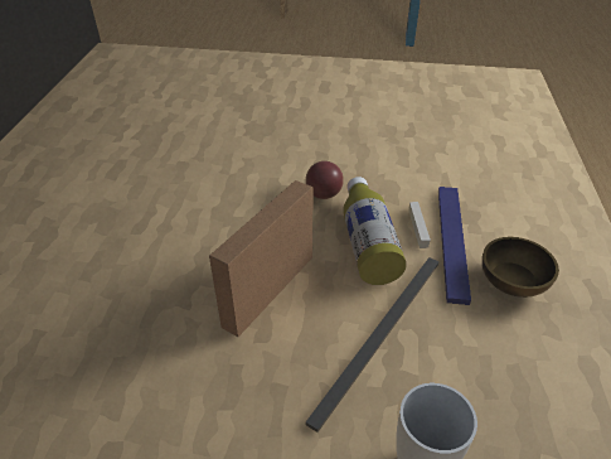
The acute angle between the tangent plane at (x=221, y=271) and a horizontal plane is 90 deg.
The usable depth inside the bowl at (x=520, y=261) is 30 mm.
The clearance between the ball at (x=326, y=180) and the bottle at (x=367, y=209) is 8 mm.
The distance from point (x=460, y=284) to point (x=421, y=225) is 112 mm.
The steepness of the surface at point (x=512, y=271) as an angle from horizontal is 0 deg.
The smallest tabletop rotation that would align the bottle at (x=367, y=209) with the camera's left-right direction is 83 deg.
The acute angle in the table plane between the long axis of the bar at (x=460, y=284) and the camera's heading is 8 deg.
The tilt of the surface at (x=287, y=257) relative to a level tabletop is 90 deg.
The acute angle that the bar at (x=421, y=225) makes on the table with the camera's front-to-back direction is 3 deg.
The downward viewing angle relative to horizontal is 42 deg.
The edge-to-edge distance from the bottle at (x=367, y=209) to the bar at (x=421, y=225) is 40 mm.
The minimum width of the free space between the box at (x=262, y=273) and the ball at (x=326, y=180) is 101 mm.
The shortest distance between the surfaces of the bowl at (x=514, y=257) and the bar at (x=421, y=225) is 73 mm.
